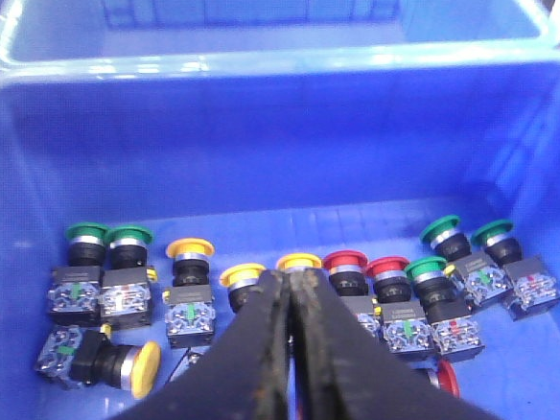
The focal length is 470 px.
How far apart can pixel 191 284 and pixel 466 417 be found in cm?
32.4

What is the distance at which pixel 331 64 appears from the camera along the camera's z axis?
1.073 ft

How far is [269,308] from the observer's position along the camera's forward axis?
0.311 feet

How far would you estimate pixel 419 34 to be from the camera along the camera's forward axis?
0.568m

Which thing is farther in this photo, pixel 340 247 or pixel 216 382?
pixel 340 247

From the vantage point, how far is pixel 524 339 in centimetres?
37.9

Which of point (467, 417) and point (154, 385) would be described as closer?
point (467, 417)

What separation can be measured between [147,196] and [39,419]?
17.5 cm

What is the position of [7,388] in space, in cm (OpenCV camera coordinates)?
(-16.4, 10.7, 29.3)

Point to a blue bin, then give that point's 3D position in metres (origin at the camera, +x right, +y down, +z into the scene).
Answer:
(268, 148), at (-0.009, -0.049, 0.373)

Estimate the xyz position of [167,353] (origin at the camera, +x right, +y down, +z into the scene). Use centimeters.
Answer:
(-8.3, 10.6, 35.6)

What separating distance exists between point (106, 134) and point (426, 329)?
10.73 inches

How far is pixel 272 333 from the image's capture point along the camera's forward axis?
0.085 metres

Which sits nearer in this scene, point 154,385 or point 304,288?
point 304,288

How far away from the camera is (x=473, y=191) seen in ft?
1.497

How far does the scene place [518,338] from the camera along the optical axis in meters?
0.380

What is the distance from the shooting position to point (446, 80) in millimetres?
344

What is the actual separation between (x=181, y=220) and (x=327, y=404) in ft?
1.216
